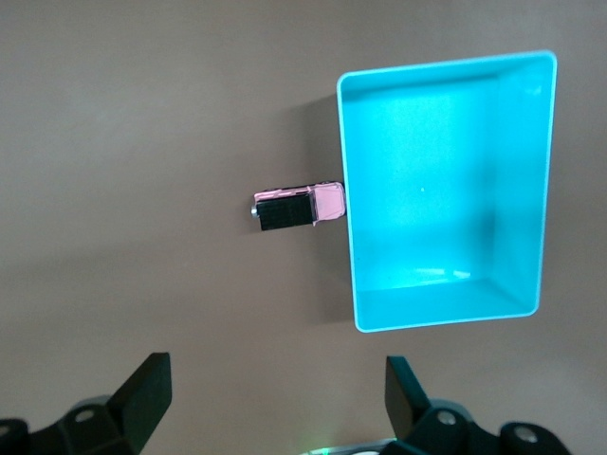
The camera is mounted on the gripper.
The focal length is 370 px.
The lateral shift required before the jaws line up with the jeep seen at (296, 208) is 0.1 cm to the right.
Along the gripper's pointing direction, the jeep seen at (296, 208) lies ahead of the fingertips by 34.2 cm.
